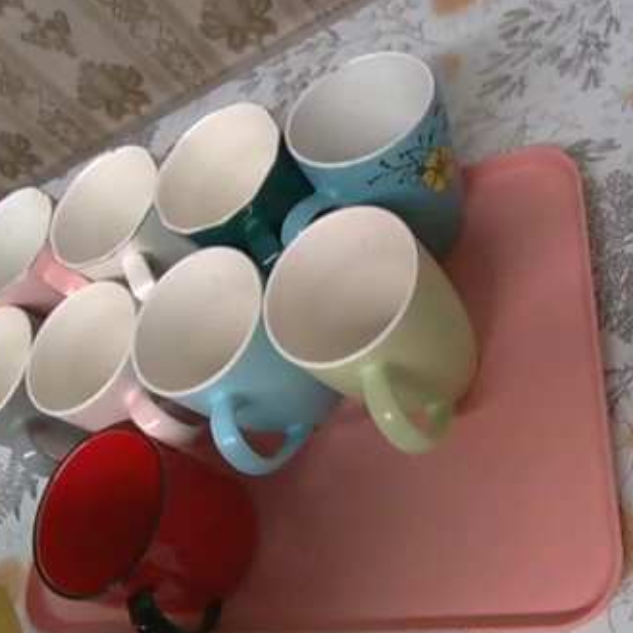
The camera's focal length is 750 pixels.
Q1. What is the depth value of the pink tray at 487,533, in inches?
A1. 14.5 in

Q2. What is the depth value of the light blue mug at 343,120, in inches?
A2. 16.2 in

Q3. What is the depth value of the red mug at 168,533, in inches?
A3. 14.2 in

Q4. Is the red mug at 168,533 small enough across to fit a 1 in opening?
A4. No

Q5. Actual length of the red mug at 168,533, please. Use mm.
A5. 117 mm

